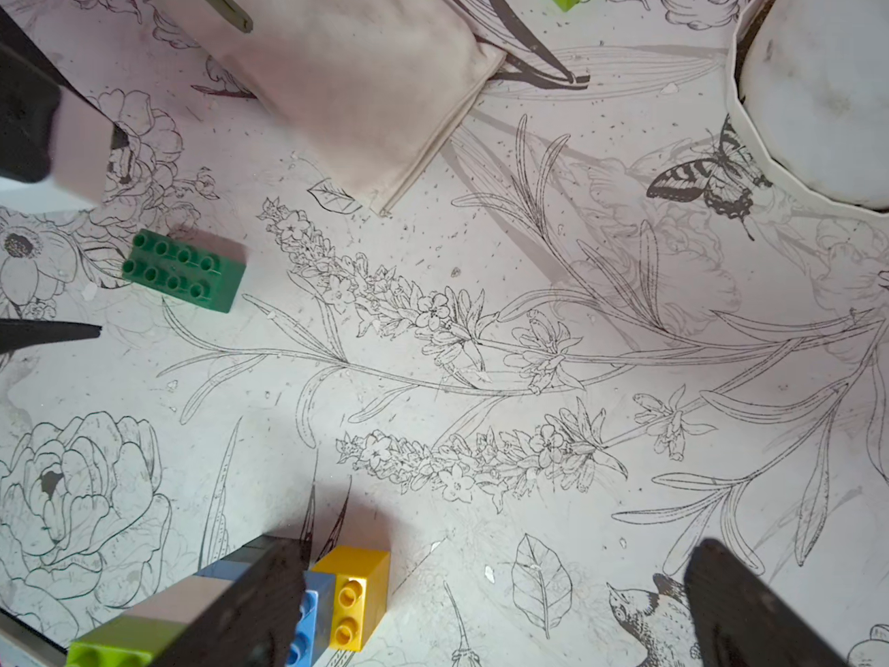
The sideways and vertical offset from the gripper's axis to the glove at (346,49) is 10.1 centimetres left and 9.5 centimetres up.
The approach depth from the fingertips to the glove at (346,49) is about 28.5 centimetres.
